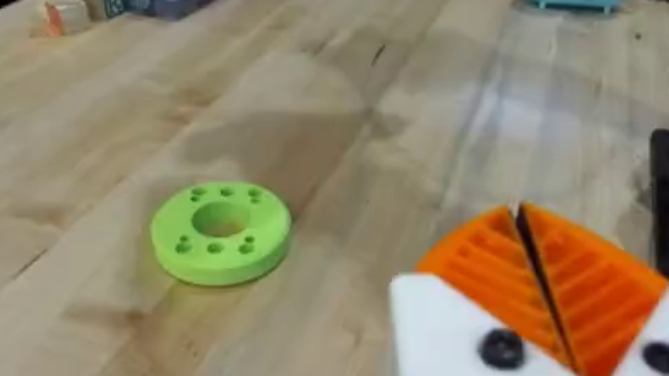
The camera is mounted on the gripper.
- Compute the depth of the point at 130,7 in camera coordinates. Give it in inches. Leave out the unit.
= 28.4
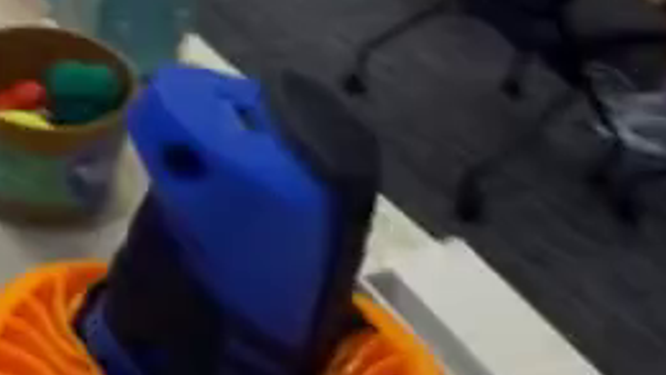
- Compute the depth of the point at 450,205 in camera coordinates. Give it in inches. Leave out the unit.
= 94.0
